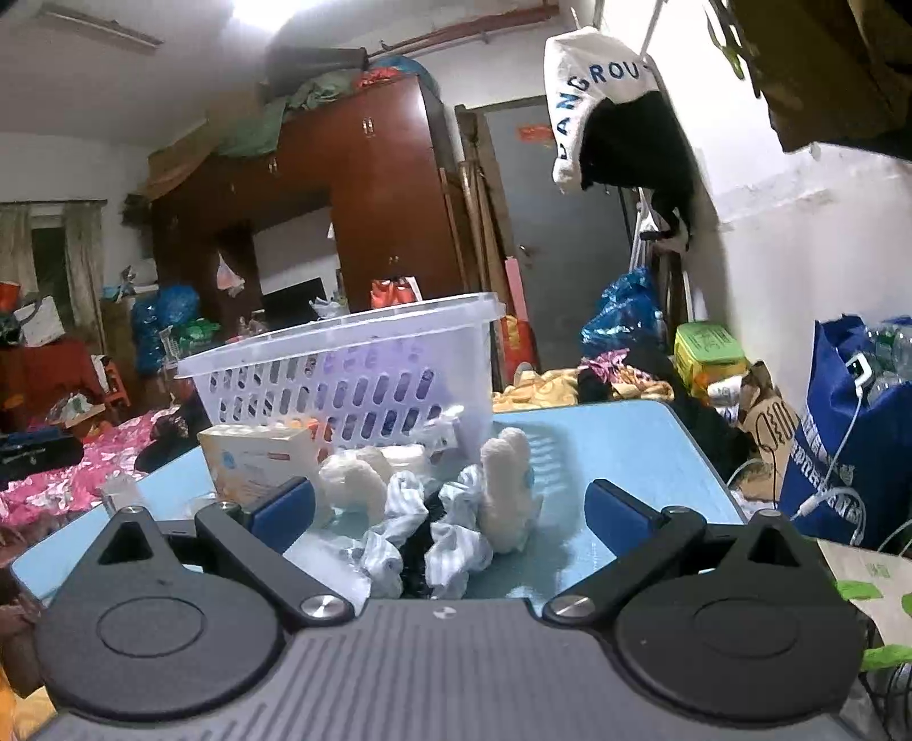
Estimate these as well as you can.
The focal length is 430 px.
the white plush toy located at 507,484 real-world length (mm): 67
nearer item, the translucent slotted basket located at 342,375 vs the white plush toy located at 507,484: white plush toy
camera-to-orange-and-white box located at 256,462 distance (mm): 293
